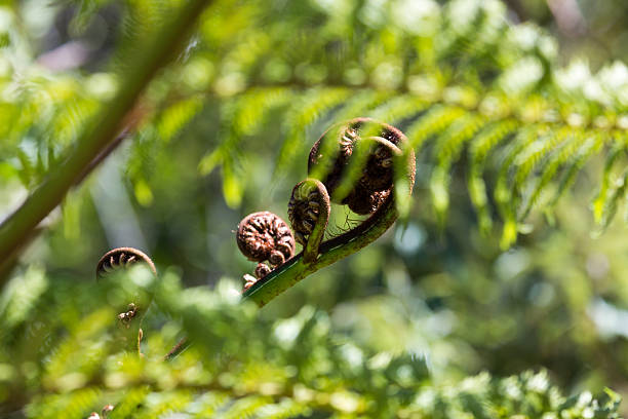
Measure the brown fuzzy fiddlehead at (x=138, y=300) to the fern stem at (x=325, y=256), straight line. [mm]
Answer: That's roughly 123 mm.
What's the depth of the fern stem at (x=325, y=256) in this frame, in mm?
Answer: Maybe 759 mm.
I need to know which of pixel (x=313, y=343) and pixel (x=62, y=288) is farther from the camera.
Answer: Pixel (x=313, y=343) is farther.
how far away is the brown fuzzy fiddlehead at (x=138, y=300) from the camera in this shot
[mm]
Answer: 714 mm or so.
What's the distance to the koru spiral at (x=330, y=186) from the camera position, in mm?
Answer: The koru spiral at (x=330, y=186) sits about 798 mm away.
